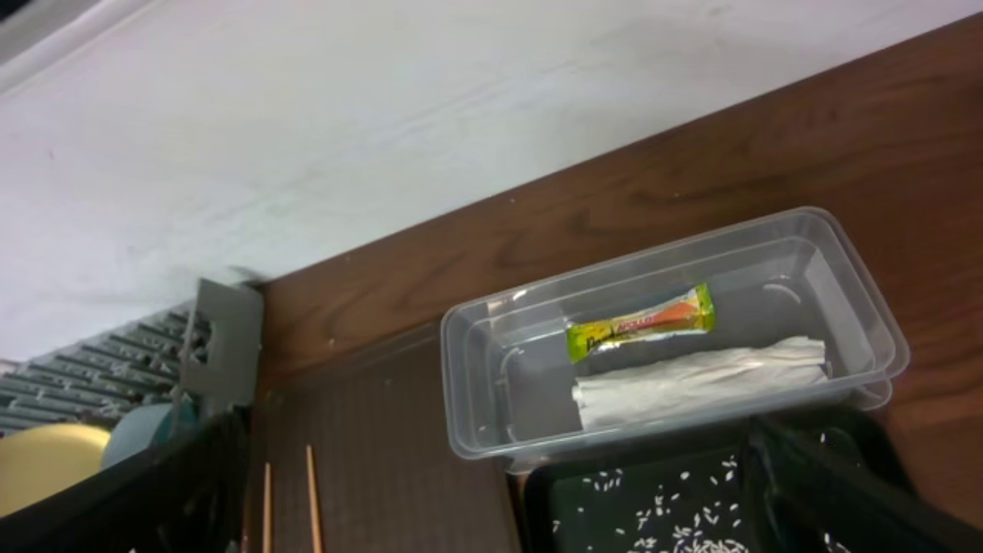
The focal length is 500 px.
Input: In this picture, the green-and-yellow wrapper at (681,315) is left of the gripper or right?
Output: It's right for the green-and-yellow wrapper at (681,315).
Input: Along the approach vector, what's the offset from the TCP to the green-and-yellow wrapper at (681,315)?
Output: Estimated 31.9 cm.
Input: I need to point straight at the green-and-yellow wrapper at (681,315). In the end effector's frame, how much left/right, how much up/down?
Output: Move 17.1 cm right and 14.7 cm down.
